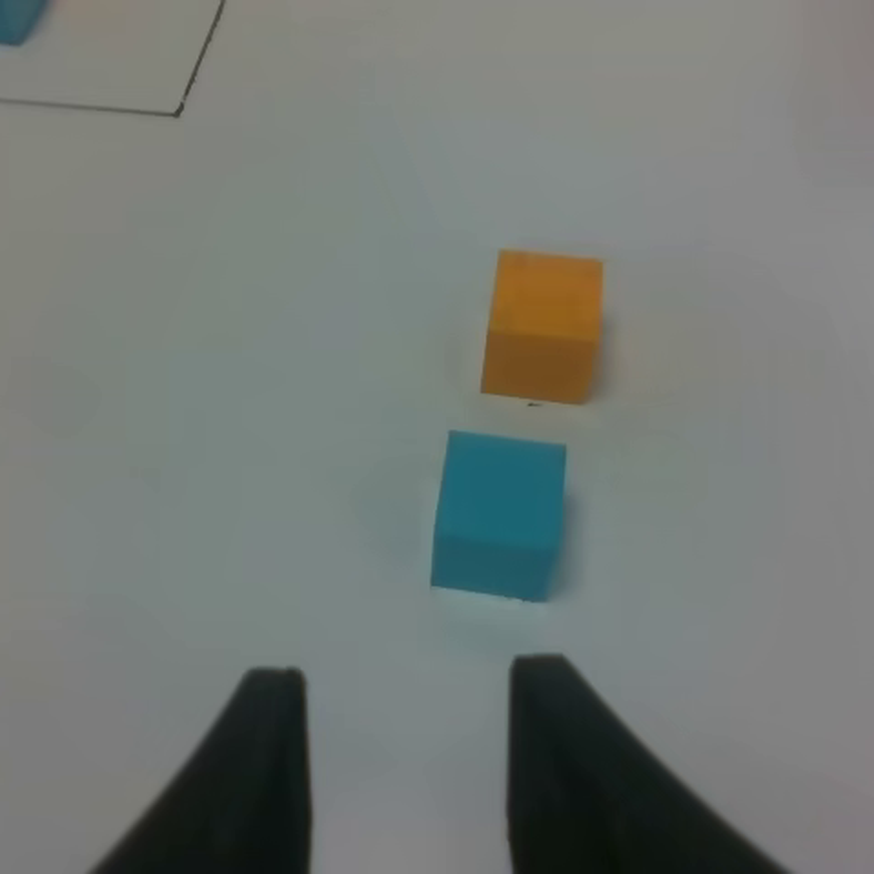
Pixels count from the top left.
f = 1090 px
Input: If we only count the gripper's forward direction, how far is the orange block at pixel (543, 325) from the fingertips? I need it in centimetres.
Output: roughly 29.0 cm
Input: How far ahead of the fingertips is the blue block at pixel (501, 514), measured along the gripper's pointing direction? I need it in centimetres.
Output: roughly 22.2 cm
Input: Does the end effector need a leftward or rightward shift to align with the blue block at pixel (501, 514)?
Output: right
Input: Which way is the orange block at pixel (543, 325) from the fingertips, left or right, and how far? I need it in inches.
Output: right by 2.6 in
